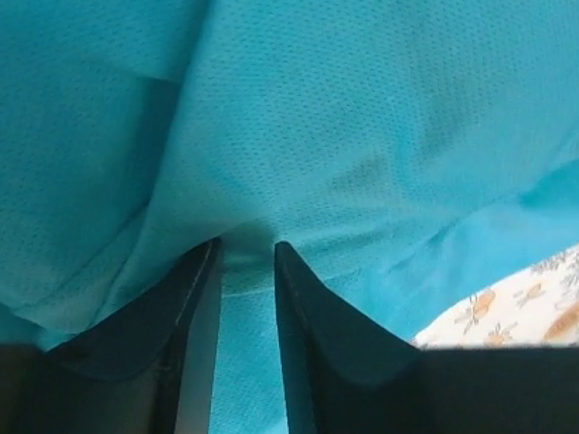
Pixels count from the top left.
Query: Camera distance of the spot at 353,151?
a) 3.5 in b) 5.6 in
Result: b)
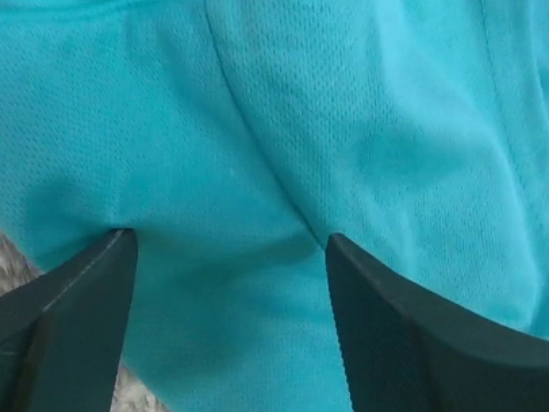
Query: Camera distance of the spot at 299,176?
a) 11.6 in b) 8.2 in c) 4.1 in d) 5.8 in
Result: d)
